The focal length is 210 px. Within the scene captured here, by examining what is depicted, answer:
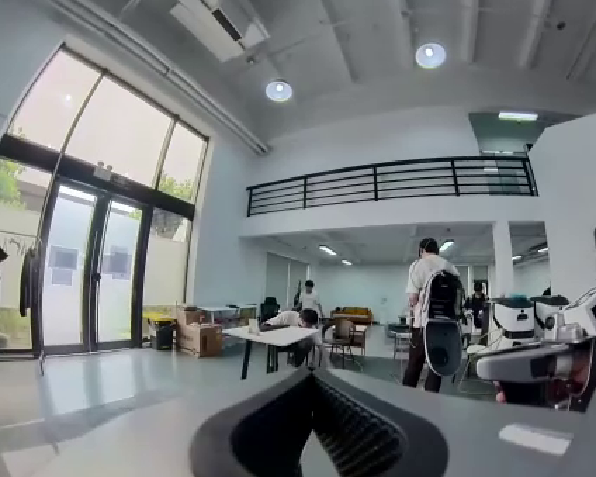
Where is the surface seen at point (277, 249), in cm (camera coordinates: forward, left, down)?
(627.3, 60.8, 32.9)

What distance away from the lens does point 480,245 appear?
15.410 feet

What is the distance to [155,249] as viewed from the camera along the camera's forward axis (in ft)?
10.861

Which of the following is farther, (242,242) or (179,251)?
(242,242)

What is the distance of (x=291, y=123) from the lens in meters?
5.126

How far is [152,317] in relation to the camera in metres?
2.985

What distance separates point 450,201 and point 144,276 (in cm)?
529.9

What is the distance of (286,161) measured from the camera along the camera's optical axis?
4989 mm

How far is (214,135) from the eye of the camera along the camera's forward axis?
4.361 metres

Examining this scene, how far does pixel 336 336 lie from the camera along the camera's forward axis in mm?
3070

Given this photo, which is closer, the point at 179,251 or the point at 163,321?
the point at 163,321

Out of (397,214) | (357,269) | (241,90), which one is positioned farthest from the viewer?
(357,269)

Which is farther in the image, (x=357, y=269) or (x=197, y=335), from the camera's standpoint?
(x=357, y=269)

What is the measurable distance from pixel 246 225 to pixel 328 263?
159.26 inches

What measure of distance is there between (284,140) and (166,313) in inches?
182.93

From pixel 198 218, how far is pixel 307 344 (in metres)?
3.059

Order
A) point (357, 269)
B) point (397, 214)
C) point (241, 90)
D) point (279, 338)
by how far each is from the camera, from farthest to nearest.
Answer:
point (357, 269) > point (241, 90) > point (397, 214) > point (279, 338)

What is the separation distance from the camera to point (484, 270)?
6.206m

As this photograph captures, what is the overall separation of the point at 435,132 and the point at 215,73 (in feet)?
16.003

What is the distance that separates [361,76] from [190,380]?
6.587 m

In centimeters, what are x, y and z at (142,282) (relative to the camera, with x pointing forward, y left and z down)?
(299.2, 253.3, 64.9)

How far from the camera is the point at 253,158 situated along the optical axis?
5484 millimetres

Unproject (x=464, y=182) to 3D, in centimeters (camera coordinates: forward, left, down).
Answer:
(327.6, -304.4, -112.0)
